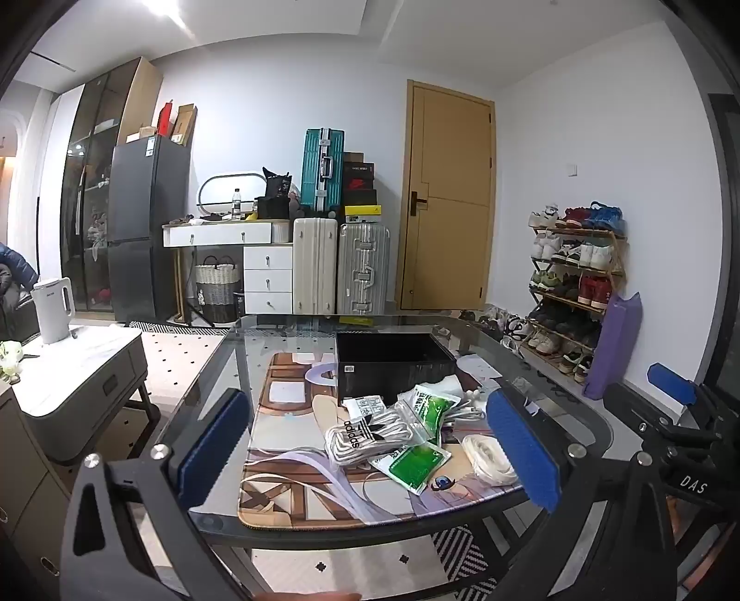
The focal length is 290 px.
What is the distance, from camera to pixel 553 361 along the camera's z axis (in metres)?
1.498

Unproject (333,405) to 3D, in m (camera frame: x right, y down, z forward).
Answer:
(-0.049, 0.140, 0.389)

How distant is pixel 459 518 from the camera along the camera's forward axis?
207 mm

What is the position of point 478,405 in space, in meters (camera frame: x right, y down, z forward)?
(0.162, 0.143, 0.377)

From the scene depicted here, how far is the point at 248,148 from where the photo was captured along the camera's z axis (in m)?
1.910

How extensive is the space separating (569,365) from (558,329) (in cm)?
23.0

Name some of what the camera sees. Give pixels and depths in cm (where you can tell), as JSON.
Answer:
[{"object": "bagged white cord coil", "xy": [487, 455]}, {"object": "glass table", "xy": [577, 416]}, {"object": "open black box", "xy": [393, 364], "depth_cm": 37.1}, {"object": "white kettle", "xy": [53, 309]}, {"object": "printed mat", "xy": [287, 416], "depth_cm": 35.2}, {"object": "door", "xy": [448, 198], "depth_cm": 229.8}]

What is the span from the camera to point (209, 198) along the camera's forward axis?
1891mm

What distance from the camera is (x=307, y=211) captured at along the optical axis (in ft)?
5.861

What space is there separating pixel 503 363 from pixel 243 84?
2.722 m

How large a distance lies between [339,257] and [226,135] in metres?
1.483

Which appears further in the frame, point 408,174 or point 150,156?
point 408,174

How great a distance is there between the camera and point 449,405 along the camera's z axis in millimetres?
337

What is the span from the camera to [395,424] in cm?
30.6

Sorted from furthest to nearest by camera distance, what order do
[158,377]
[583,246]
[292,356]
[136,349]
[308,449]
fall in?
[583,246] > [158,377] > [136,349] > [292,356] > [308,449]

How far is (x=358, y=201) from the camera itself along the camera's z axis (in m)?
1.873

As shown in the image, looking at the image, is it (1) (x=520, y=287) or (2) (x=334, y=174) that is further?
(1) (x=520, y=287)

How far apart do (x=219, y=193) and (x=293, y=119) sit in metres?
0.849
